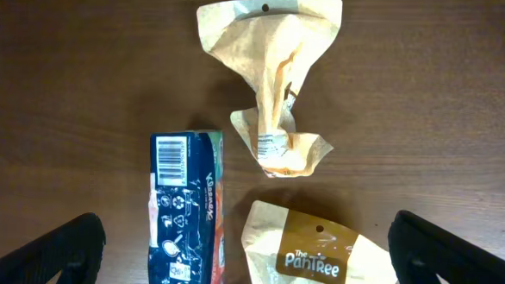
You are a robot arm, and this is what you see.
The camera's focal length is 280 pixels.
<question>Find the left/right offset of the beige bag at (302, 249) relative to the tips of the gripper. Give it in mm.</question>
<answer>right by 48 millimeters</answer>
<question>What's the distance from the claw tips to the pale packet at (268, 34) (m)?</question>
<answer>0.213 meters</answer>
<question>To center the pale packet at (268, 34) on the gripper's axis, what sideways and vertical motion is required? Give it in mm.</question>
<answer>right by 13 millimeters, then up by 35 millimeters</answer>
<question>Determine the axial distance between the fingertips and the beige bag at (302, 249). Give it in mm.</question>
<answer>126 millimeters</answer>
